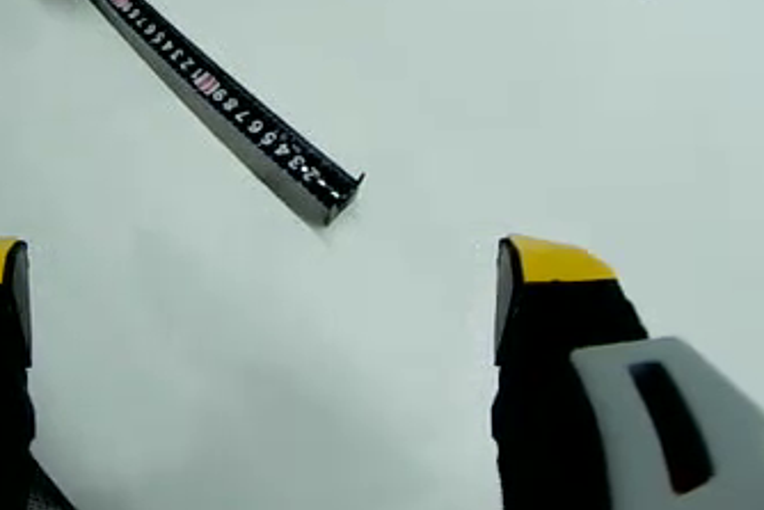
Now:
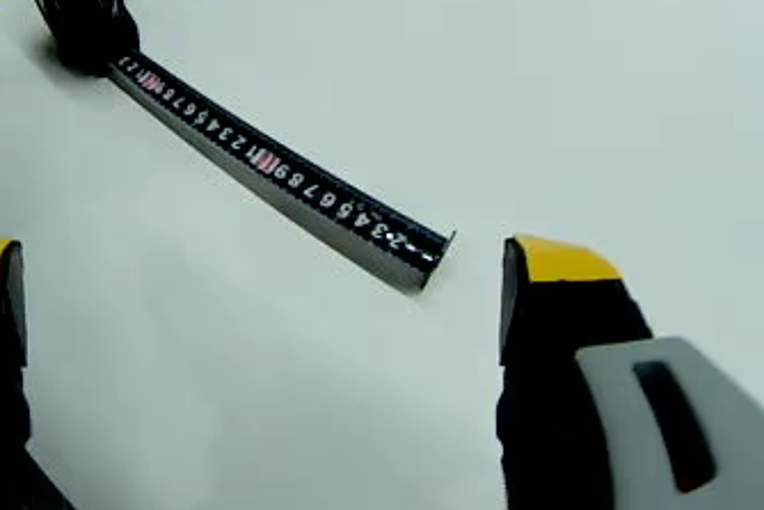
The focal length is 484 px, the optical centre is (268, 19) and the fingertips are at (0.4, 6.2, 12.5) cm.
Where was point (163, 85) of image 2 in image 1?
[130, 5]
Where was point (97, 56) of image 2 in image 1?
out of view
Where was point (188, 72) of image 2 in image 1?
out of view
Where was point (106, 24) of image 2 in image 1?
out of view
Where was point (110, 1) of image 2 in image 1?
out of view
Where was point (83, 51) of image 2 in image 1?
out of view
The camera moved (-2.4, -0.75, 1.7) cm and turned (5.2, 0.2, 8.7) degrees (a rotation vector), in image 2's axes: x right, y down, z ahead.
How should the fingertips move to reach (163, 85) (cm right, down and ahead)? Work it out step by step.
Same point in image 1: (130, 5)
Lens distortion: small
Without the rotation = (130, 5) rotated by (-5.2, -0.2, -8.7) degrees = (131, 70)
Parallax in x = 131 - 163 = -32 px
Pixels from centre = 131 - 268 = -137 px
Depth = (focal length * move right - pixels from centre * move ahead) / parallax = (484 * (-2.4) - (-137) * 1.7) / (-32) = (-1161.6 - (-232.9)) / (-32) = -928.7 / (-32) = 29.0 cm
Right of the camera: about -6.4 cm
Down from the camera: about 4.1 cm
From the fingertips = (right, down, depth) - fingertips = (-6.4, 4.1, 29.0) - (0.4, 6.2, 12.5) = (-6.8, -2.1, 16.5) cm
Between the fingers? no
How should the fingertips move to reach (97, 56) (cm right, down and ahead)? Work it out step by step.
Same point in image 1: out of view, so can't triangulate
Depth by eye: about 31.2 cm
Right of the camera: about -11.6 cm
Down from the camera: about 2.5 cm
From the fingertips = (right, down, depth) - fingertips = (-11.6, 2.5, 31.2) - (0.4, 6.2, 12.5) = (-12.0, -3.7, 18.7) cm
Between the fingers? no
